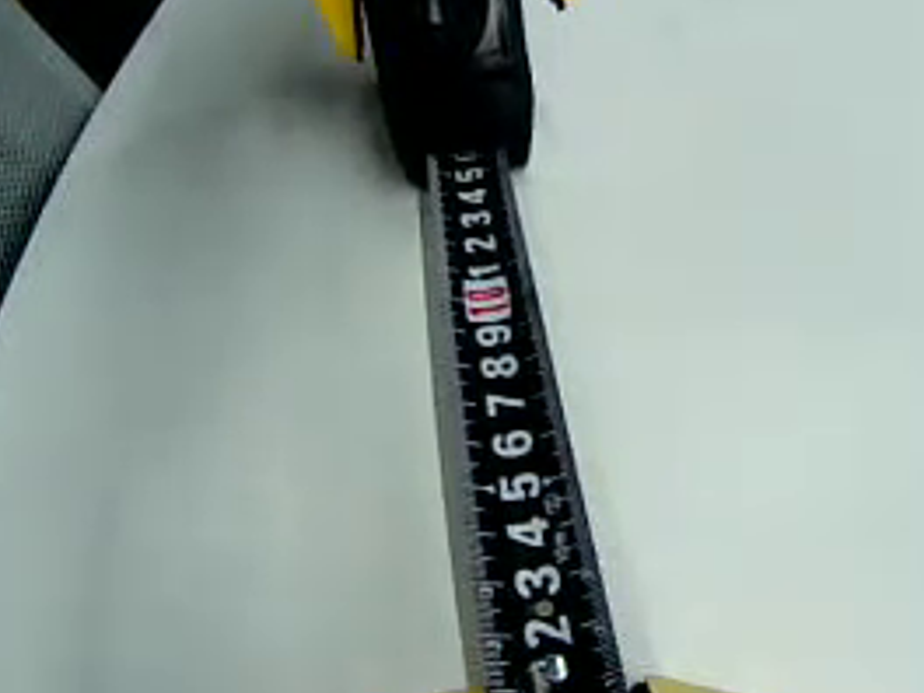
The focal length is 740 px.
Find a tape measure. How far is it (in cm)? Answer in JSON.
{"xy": [544, 645], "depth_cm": 11.9}
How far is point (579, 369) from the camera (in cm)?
17.4
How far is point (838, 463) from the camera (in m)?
0.15
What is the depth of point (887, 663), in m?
0.12
